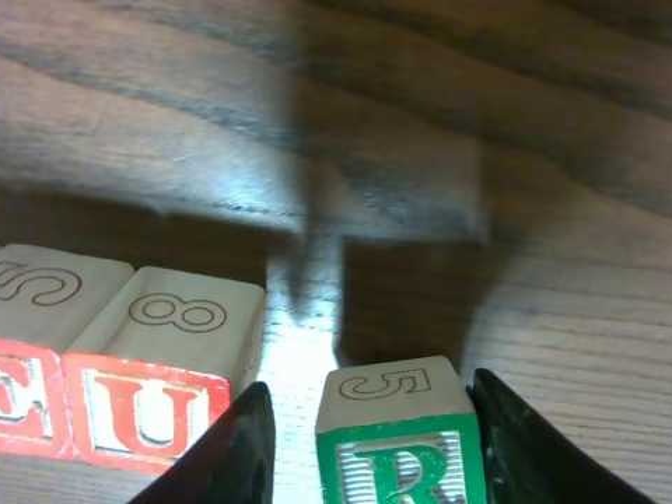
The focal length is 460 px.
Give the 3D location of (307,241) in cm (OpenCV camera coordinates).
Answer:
(-0.6, -0.2, 10.1)

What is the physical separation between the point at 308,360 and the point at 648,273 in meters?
0.083

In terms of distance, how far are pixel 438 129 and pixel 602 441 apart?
0.331 feet

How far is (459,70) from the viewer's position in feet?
0.271

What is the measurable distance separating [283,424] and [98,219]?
0.236 feet

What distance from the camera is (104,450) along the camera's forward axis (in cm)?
8.9

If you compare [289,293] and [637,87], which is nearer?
[637,87]

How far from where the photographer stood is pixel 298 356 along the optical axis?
0.117 meters

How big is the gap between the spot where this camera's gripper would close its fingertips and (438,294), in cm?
3.3

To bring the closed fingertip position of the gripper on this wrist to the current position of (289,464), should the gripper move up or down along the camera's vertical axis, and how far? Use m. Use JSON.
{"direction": "down", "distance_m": 0.029}

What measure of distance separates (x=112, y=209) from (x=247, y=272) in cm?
3.2

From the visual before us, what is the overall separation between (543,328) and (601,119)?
50mm

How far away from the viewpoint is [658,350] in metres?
0.108

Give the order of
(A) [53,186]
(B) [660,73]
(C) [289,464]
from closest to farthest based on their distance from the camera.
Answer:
(B) [660,73] < (A) [53,186] < (C) [289,464]

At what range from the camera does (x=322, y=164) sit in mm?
93

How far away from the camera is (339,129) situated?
0.090m

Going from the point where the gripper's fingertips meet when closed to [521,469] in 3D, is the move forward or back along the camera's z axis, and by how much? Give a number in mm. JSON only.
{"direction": "back", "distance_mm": 28}

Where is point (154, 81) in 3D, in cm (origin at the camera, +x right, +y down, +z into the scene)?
(-3.5, -3.3, 8.8)

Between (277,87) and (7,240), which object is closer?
(277,87)

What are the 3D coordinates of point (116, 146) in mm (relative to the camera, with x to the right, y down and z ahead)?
(-45, -22, 95)

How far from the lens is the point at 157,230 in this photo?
10.3cm

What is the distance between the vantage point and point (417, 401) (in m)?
0.088

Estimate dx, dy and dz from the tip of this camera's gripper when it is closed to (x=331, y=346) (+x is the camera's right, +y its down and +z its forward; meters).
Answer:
(-0.006, -0.011, 0.020)

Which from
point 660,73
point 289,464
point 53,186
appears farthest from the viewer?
point 289,464

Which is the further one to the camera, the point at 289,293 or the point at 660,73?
the point at 289,293

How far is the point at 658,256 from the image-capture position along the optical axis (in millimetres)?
96

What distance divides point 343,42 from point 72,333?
72mm
